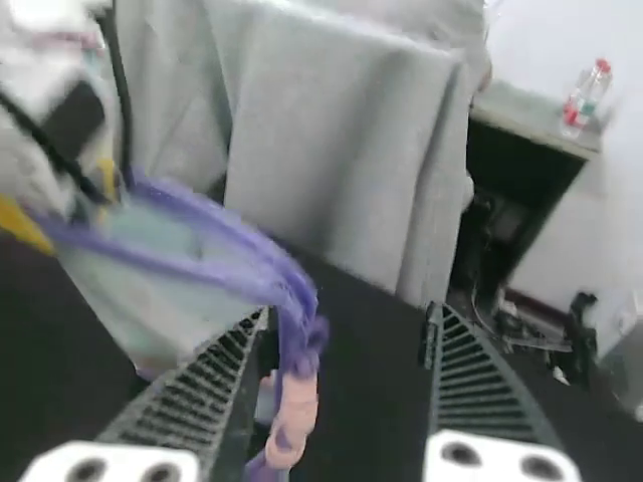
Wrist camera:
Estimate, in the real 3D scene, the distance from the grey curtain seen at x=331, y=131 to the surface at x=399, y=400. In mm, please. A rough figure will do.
Around 431 mm.
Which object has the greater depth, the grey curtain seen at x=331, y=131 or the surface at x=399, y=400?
The grey curtain seen at x=331, y=131.
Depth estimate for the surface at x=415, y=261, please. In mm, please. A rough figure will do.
Around 691 mm.
